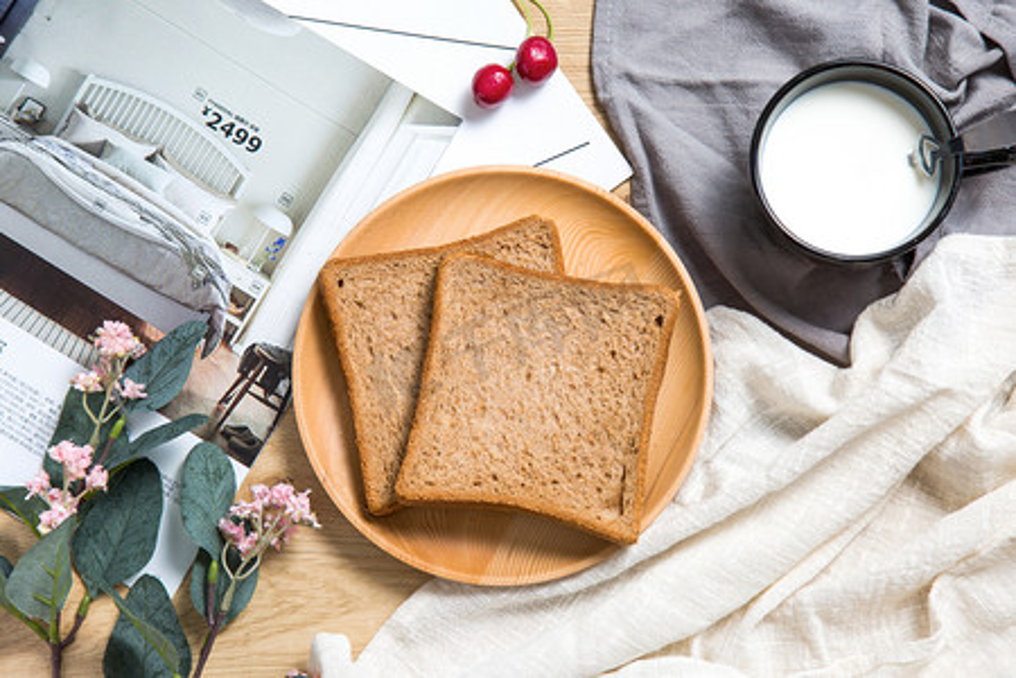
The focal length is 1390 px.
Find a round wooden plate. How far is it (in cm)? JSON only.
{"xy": [588, 254], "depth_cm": 68.8}
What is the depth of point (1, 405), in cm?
69.6
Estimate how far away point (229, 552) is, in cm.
68.8
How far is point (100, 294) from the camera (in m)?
0.700
